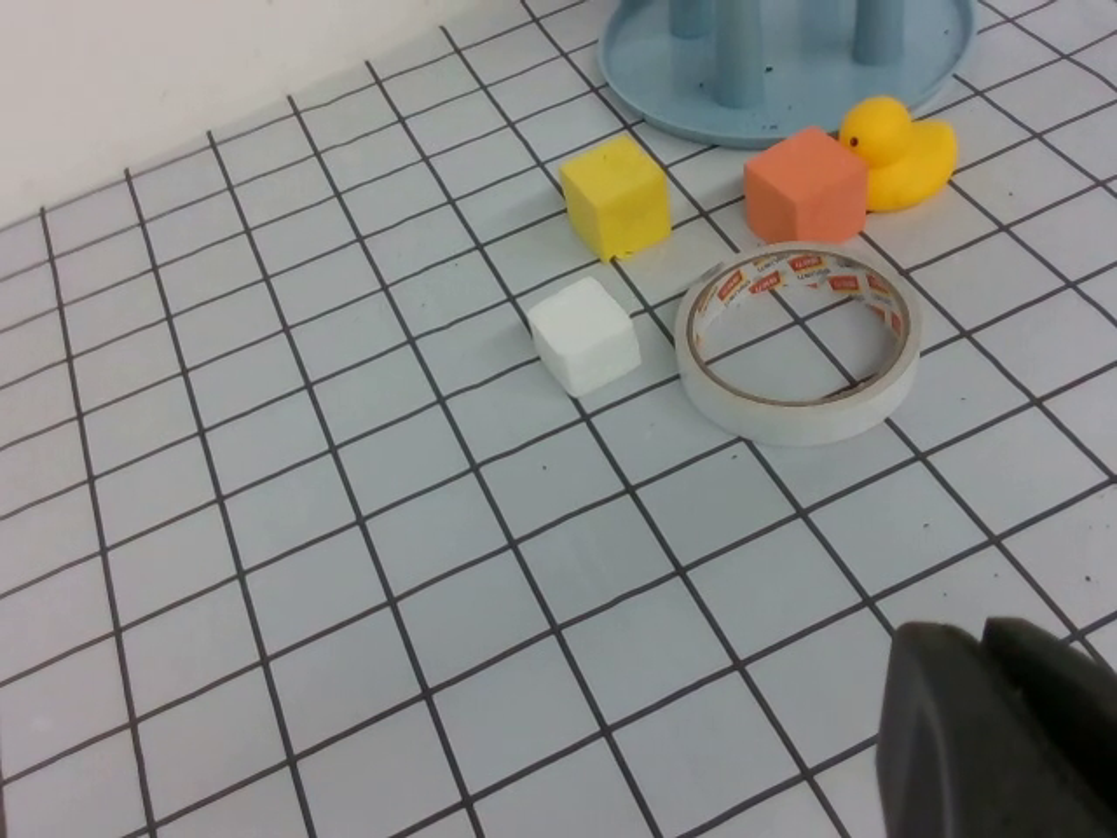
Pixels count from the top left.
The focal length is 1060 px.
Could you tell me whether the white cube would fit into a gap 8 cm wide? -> yes
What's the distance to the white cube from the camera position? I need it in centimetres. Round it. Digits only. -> 41
